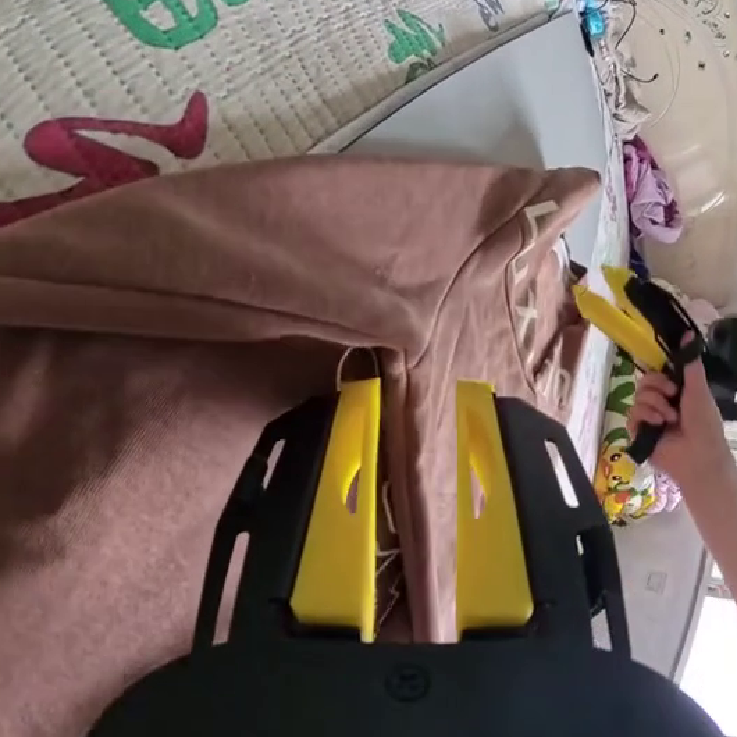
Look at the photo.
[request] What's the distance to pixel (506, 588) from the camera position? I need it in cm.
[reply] It's about 6.1 centimetres away.
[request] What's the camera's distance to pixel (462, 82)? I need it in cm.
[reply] That's 22.3 centimetres.
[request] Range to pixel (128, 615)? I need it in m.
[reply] Approximately 0.088 metres.
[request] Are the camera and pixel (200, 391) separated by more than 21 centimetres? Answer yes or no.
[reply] No
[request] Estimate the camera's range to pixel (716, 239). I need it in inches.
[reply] Pixel (716, 239) sits about 50.4 inches away.
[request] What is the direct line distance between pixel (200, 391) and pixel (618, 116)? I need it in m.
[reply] Estimated: 1.329 metres.
